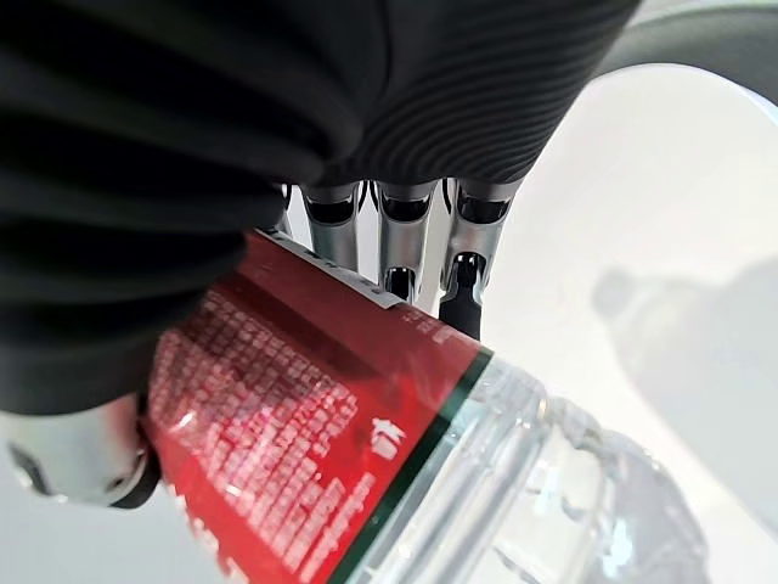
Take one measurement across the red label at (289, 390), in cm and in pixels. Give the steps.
Real size: about 5.5 cm
Edges: (198, 530), (355, 292)
Apparent size = sqrt((355 - 198)^2 + (530 - 292)^2) = 285 px
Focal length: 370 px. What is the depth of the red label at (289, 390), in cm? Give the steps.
Distance from the camera = focal length * real size / apparent size = 370 * 5.5 / 285 = 7.1 cm
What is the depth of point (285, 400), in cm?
6.6
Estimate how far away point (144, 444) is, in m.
0.077
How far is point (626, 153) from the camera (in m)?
0.277
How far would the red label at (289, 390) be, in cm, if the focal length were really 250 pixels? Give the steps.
Distance from the camera = focal length * real size / apparent size = 250 * 5.5 / 285 = 4.8 cm
